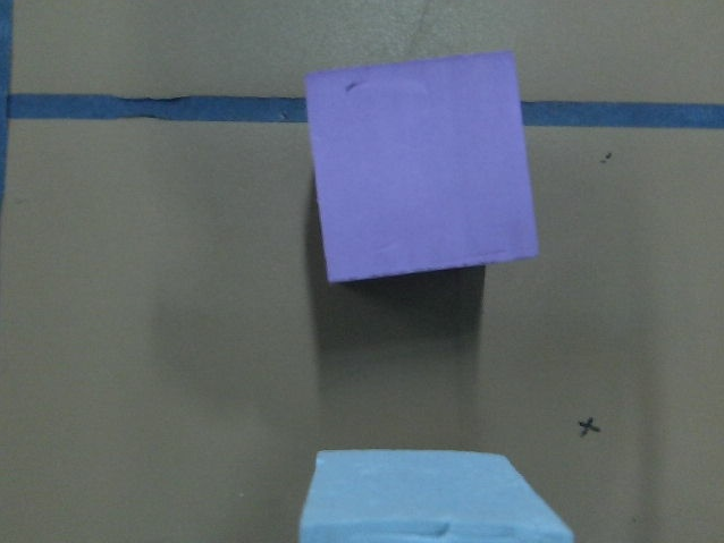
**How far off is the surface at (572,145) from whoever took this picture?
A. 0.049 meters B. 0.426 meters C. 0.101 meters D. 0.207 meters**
D.

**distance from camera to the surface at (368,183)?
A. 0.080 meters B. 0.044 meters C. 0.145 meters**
C.

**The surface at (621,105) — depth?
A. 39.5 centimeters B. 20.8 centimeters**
B.

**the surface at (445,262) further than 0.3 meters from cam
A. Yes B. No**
B.

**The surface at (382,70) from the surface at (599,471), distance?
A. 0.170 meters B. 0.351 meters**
A.

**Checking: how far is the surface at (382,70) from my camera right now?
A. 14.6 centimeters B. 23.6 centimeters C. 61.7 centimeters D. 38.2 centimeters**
A.

